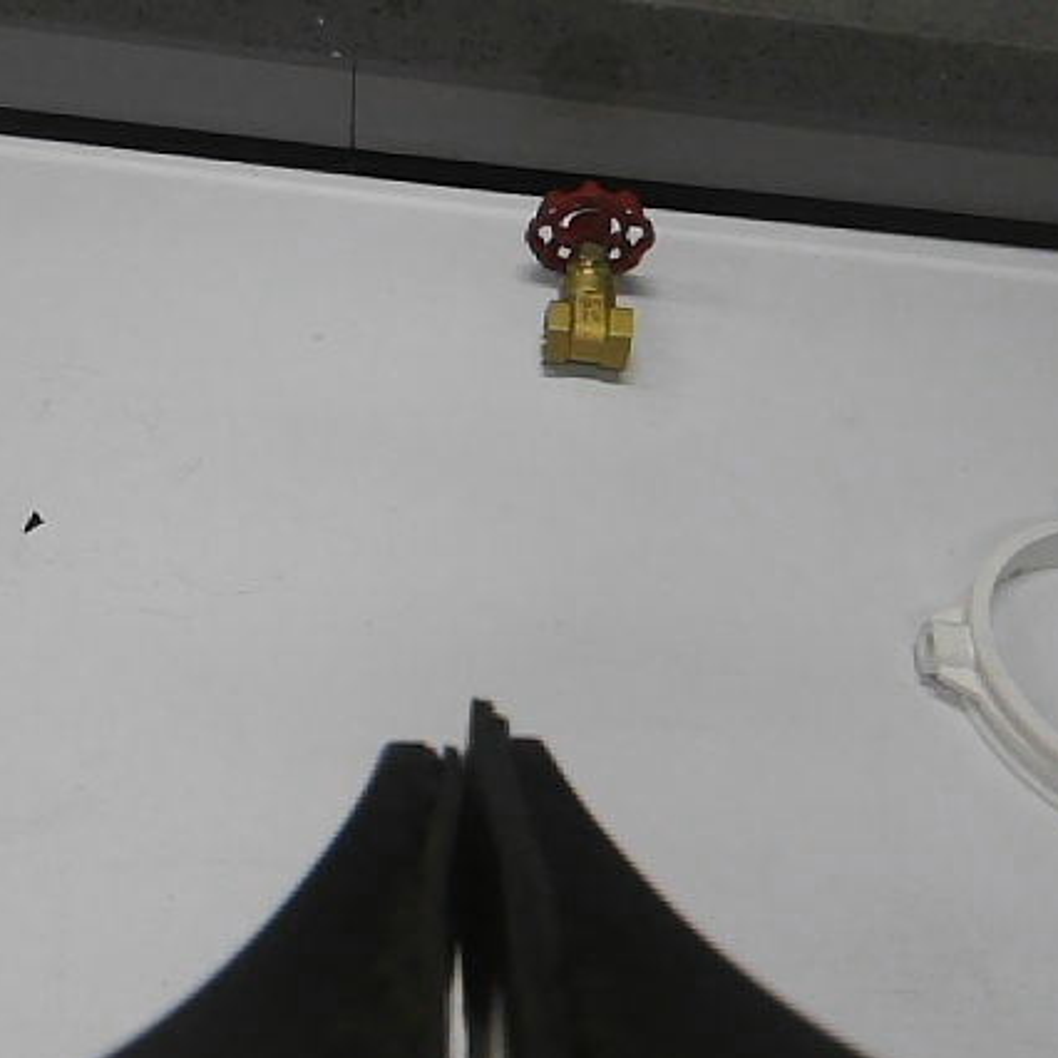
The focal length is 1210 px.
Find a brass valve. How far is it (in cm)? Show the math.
Location: (592, 234)
Edges: (579, 361), (594, 185)
Size in the image = sqrt((594 - 579)^2 + (361 - 185)^2) = 177 px
True size: about 7.0 cm
Depth = focal length * true size / size in the image = 1210 * 7.0 / 177 = 47.9 cm
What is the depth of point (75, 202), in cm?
52.5
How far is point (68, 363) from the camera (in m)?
0.460
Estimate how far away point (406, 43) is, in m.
0.512
